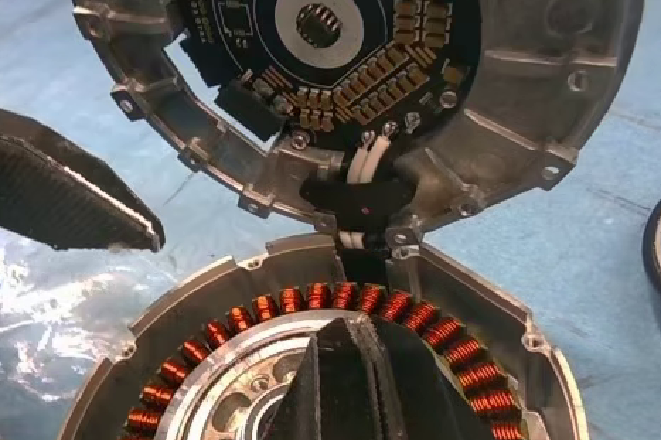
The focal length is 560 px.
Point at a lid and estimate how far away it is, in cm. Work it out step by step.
Location: (415, 79)
Opposite edges: (115, 88), (616, 88)
Size in the image = 616 - 115 = 501 px
Real size ~ 9.0 cm
Depth = focal length * real size / size in the image = 560 * 9.0 / 501 = 10.1 cm
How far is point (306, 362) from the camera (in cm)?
8.4
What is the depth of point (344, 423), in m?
0.067
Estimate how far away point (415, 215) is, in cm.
11.4
